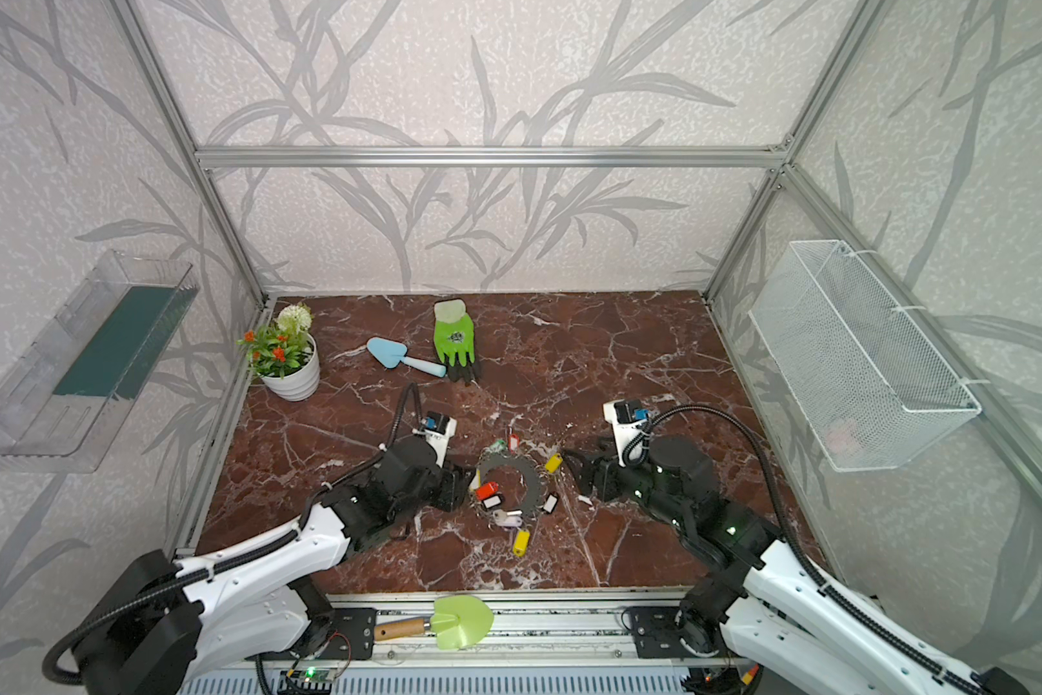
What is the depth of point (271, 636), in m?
0.58
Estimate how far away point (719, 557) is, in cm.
54.9
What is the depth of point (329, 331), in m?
1.16
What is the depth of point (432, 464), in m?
0.64
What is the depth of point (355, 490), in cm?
63.9
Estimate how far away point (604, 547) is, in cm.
84.1
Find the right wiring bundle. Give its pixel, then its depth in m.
(717, 691), 0.732 m
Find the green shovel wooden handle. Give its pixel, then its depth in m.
(455, 623), 0.749 m
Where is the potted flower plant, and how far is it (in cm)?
(282, 354), 91.8 cm
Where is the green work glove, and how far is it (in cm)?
(454, 332), 113.6 cm
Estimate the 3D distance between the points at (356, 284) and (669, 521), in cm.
92.1
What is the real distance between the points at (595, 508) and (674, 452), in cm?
34.4
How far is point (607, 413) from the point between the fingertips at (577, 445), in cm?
10.6
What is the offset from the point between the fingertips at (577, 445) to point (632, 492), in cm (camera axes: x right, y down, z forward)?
4.9, 3.8, -11.6
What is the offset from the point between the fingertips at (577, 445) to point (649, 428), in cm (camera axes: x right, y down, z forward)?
7.1, -5.1, -11.9
